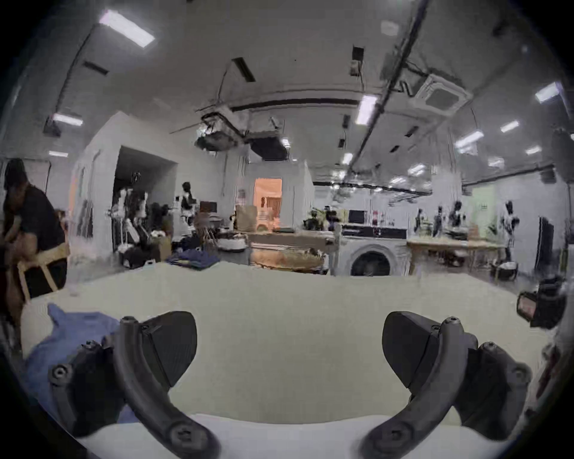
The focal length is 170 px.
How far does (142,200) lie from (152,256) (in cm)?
94.9

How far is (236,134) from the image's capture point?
5.46 metres

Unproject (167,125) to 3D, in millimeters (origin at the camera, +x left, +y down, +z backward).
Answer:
(4243, -3697, -4293)

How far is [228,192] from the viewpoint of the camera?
596.8 centimetres

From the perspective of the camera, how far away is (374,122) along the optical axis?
363.0 centimetres

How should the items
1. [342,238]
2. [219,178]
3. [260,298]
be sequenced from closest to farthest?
1. [260,298]
2. [342,238]
3. [219,178]

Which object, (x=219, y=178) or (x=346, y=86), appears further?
(x=219, y=178)

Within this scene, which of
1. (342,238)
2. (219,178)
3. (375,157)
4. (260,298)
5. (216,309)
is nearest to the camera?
(216,309)

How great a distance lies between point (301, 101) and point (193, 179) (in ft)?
12.81

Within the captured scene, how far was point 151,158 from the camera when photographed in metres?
3.33

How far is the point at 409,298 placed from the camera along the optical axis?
0.54 metres

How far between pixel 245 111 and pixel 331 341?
7063 mm

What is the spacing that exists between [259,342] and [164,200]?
17.282 ft

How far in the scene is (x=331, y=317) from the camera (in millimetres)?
467

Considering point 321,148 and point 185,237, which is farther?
point 321,148

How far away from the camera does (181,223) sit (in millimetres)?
3272

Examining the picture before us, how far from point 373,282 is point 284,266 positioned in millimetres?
879

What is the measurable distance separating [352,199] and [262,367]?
323.85 inches

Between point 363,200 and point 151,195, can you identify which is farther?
point 363,200

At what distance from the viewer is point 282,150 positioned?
5595 mm

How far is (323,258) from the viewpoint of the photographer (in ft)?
5.48

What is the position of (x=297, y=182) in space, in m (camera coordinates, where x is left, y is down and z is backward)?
(-0.383, -1.813, -6.273)

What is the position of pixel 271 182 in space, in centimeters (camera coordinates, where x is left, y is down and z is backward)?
(62.0, -188.3, -659.0)
